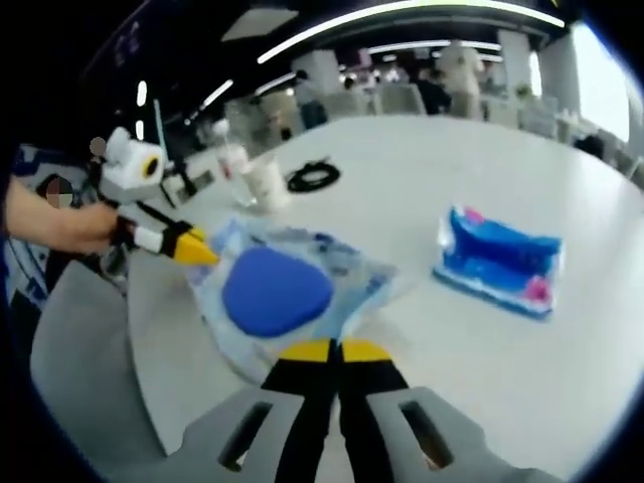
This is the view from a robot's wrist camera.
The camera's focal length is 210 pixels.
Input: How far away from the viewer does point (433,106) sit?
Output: Approximately 154.0 cm.
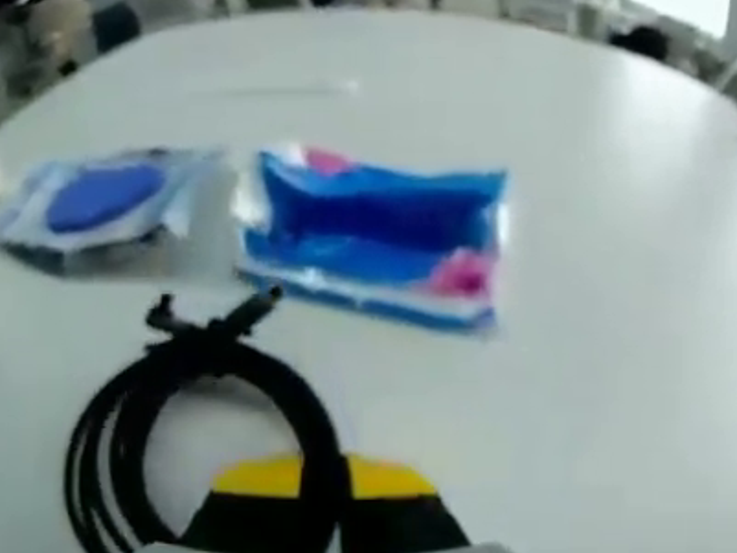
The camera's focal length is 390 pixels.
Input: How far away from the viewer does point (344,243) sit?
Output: Approximately 19.5 cm.
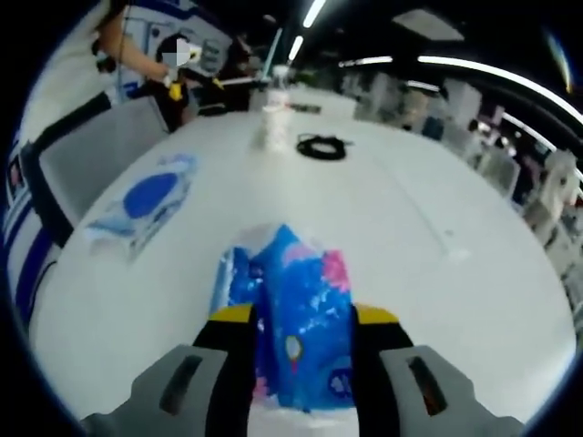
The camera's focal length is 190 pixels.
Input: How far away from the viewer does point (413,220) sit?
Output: Approximately 23.2 cm.
